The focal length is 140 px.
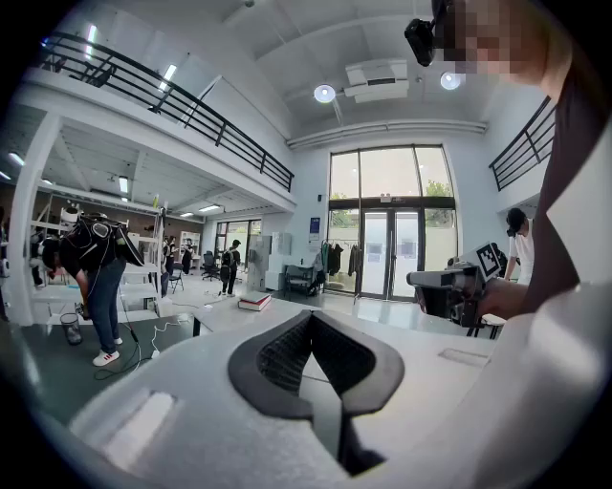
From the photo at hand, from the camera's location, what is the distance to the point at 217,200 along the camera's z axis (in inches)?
161.57

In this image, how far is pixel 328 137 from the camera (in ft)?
12.75

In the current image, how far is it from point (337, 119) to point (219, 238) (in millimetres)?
6691

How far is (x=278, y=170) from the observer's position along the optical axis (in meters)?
3.97

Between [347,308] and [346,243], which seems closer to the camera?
[347,308]

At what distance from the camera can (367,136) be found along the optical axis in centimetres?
361.4

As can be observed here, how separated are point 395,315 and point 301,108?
6300 mm

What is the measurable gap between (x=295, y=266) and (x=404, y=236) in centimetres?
292.9

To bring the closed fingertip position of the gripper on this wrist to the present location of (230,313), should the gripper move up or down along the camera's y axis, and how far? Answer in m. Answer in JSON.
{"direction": "down", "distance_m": 0.434}

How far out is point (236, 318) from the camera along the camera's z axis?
771 mm

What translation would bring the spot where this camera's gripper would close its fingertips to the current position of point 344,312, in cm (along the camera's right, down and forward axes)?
(72.7, 142.7, 256.8)

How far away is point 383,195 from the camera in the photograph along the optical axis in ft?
11.78

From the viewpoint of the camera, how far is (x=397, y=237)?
3391 mm

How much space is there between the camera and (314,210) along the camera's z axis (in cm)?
417.5

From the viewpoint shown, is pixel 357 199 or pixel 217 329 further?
pixel 357 199

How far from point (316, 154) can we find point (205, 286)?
574.5cm

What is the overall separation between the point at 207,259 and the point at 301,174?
15.839ft

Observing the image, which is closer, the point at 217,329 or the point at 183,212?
the point at 217,329

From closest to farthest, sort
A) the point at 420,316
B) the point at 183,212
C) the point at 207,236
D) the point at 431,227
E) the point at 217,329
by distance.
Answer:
1. the point at 217,329
2. the point at 420,316
3. the point at 431,227
4. the point at 183,212
5. the point at 207,236

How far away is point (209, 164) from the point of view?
201.6 cm

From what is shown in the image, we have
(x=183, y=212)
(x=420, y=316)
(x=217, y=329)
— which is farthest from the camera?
(x=183, y=212)

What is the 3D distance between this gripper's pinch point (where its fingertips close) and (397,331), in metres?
0.92

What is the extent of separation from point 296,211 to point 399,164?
3.37 metres

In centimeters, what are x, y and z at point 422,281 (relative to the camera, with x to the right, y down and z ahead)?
(20.7, 7.6, 21.6)

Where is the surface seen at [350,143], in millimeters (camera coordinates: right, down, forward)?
(1301, -2970, 3874)

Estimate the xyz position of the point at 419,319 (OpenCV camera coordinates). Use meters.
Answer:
(2.150, 1.552, 2.171)

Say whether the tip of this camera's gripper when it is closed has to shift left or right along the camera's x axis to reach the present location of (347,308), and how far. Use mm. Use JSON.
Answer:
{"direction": "right", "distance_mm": 853}
